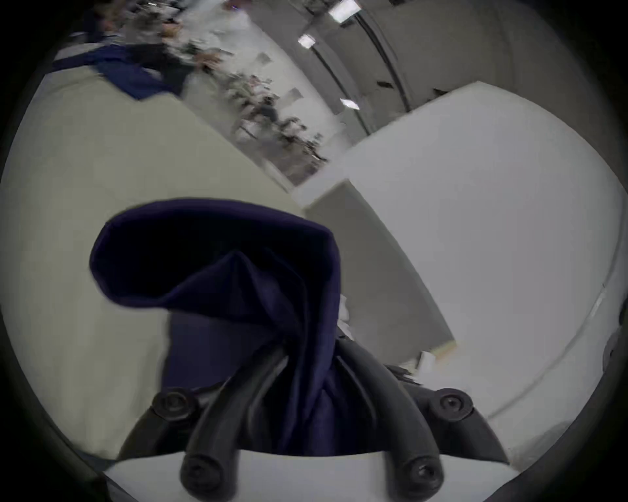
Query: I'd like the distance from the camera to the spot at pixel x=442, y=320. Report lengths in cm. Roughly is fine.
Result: 56 cm
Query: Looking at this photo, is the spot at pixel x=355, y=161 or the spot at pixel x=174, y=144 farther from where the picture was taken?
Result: the spot at pixel x=355, y=161
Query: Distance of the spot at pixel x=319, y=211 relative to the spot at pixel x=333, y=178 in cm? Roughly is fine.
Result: 47 cm
